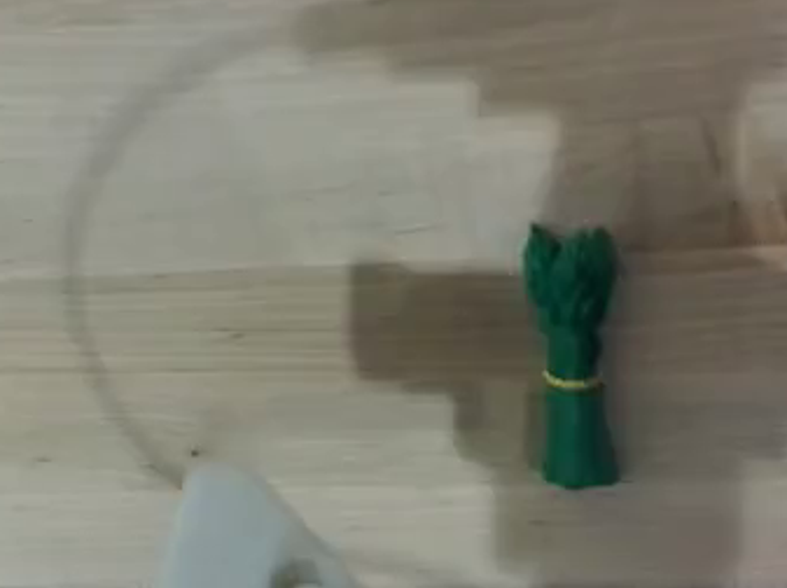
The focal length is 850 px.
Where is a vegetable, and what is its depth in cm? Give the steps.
Location: (573, 355)
Endpoints: (569, 231), (572, 488)
Apparent span = sqrt((572 - 569)**2 + (488 - 231)**2) = 257 px
True span ~ 9.3 cm
Depth = focal length * true span / apparent span = 850 * 9.3 / 257 = 30.8 cm
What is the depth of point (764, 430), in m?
0.323
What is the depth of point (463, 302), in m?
0.328
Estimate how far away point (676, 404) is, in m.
0.325
